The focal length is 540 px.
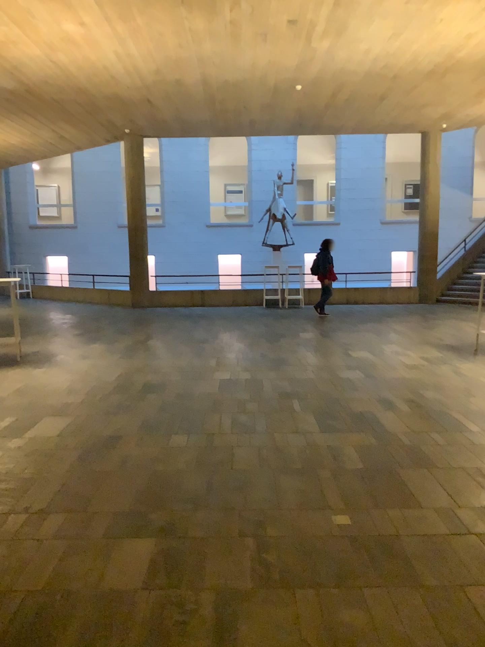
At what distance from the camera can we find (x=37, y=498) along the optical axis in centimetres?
339

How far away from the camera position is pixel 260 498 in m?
3.33

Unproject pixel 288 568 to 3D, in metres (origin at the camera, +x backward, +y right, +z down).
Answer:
(-2.59, 0.23, 1.22)

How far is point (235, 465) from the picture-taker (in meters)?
3.86

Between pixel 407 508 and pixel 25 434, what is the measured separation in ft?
10.3

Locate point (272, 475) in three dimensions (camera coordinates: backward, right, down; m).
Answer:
(-3.67, 0.21, 1.09)

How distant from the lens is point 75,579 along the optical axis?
253cm

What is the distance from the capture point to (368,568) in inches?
102

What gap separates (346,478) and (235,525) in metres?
0.97

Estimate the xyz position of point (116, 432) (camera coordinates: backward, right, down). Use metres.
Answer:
(-4.56, -1.07, 0.99)

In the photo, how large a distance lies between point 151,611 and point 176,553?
1.42 ft

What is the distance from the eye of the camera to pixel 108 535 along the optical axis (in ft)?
9.52

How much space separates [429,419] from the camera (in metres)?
4.82

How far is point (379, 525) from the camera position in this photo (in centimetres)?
299

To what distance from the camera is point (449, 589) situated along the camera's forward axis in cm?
243
